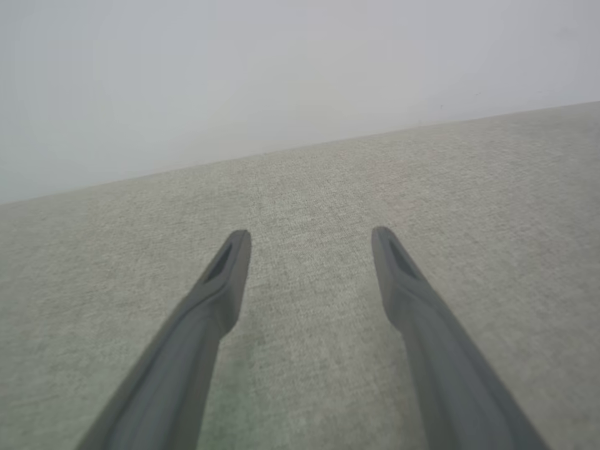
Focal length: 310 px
Which of these two is further from the camera: the pale wall at (x=240, y=75), point (x=123, y=347)?
The pale wall at (x=240, y=75).
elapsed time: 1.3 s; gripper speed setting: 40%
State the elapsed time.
The elapsed time is 1.3 s.
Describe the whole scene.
A pair of grey gripper fingers reaches in from the bottom of the view over a plain, greyish fabric-like surface. Behind the surface is a pale, blank background. Nothing is held between the fingers, and no other objects stand out.
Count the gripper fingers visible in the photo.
There are two gripper fingers.
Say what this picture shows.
The picture shows an open grey gripper above an empty, greyish textured surface with a pale background behind it.
